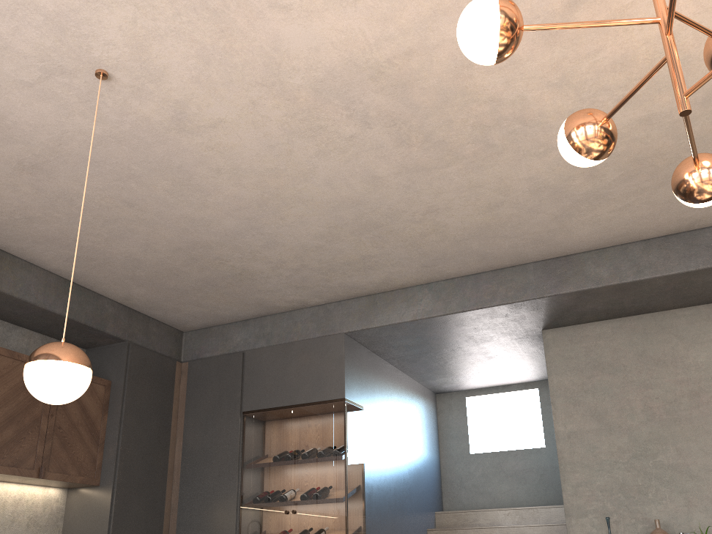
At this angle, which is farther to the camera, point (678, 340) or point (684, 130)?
point (678, 340)

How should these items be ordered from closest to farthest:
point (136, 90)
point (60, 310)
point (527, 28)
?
1. point (527, 28)
2. point (136, 90)
3. point (60, 310)

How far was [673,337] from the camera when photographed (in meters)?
4.99

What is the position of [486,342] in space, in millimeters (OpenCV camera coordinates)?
(1159, 672, 5724)

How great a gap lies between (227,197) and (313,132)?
0.84 m

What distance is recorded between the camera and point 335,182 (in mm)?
3906

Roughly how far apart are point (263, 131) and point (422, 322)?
7.72 feet

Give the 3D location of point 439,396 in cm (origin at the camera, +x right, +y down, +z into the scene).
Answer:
(97, 150, 737)

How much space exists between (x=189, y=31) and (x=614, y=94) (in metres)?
2.02

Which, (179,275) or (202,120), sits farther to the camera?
(179,275)

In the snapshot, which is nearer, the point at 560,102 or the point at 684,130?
the point at 560,102

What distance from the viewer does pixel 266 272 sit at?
5026 millimetres

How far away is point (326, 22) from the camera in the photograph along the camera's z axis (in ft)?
9.22

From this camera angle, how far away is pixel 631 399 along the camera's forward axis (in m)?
4.94

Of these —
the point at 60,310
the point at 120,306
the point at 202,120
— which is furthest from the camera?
the point at 120,306

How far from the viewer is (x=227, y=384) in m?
5.71

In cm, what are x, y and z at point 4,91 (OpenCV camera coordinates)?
(-166, -82, 315)

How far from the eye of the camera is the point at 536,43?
294 cm

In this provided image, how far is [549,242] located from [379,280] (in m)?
1.35

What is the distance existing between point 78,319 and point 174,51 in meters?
2.87

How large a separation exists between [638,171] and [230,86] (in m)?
2.38

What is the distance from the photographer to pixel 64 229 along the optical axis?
435cm

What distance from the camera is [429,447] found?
682cm
